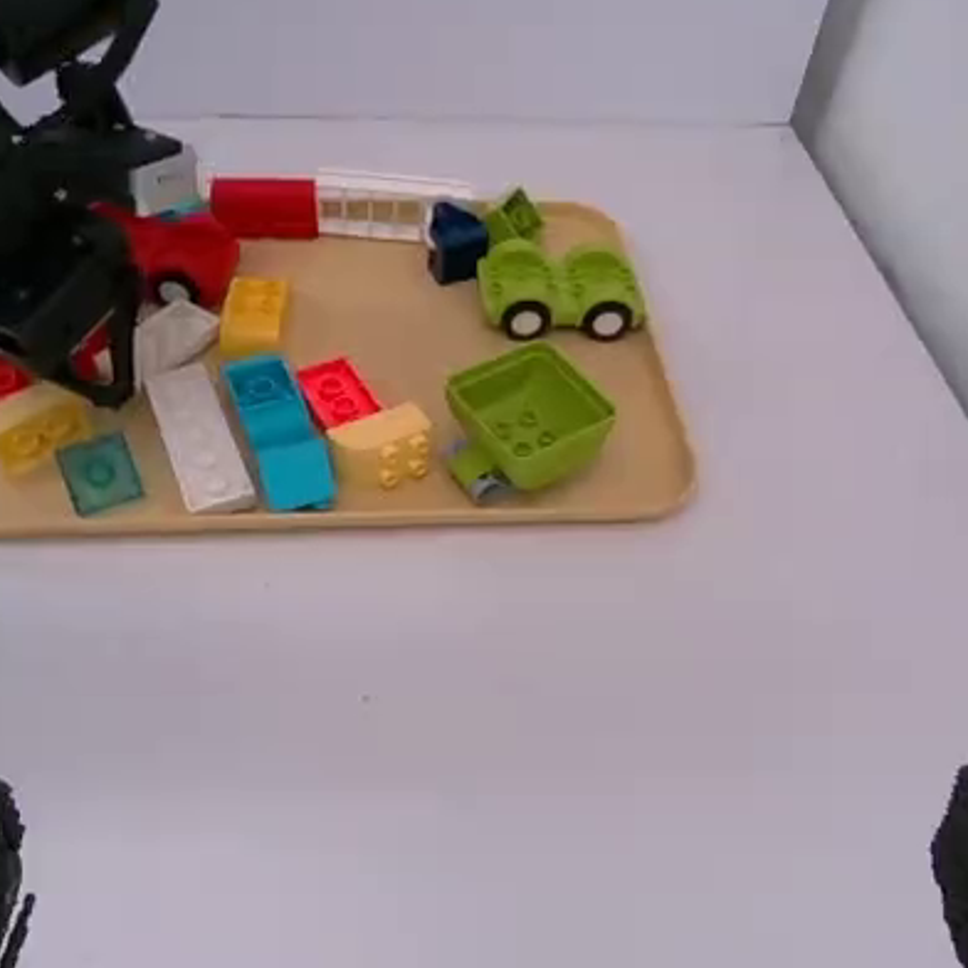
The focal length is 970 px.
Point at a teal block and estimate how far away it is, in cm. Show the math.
Location: (100, 475)
Edge pixels: (67, 485), (135, 461)
Apparent size = sqrt((135 - 67)^2 + (485 - 461)^2) = 72 px
True size ≈ 3.3 cm
Distance from the camera = focal length * true size / apparent size = 970 * 3.3 / 72 = 44.5 cm
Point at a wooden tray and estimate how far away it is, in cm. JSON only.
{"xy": [663, 398], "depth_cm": 54.2}
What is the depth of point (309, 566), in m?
0.45
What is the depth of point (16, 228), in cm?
38.6
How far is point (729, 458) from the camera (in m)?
0.52
